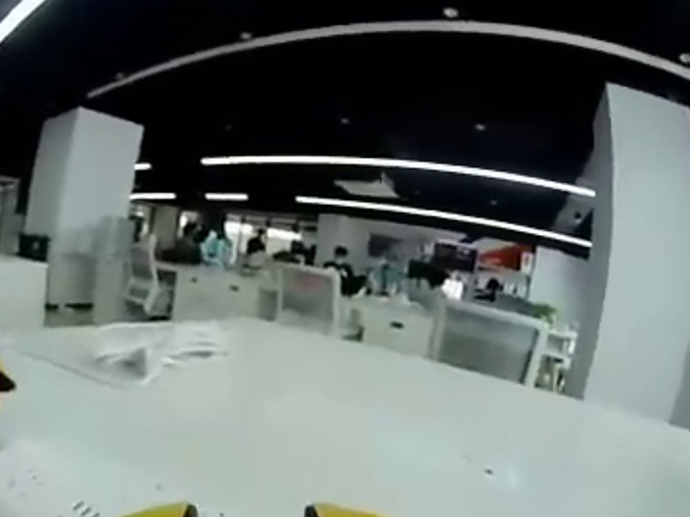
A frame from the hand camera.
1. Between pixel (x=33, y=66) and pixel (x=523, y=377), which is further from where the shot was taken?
pixel (x=33, y=66)
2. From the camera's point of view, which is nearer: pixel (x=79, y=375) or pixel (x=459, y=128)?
pixel (x=79, y=375)
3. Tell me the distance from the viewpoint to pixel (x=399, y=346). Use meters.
2.30
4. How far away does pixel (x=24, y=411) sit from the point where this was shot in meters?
0.28
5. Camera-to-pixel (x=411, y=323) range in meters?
2.35
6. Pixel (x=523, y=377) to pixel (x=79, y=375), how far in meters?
1.41
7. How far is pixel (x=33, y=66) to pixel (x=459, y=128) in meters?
4.69
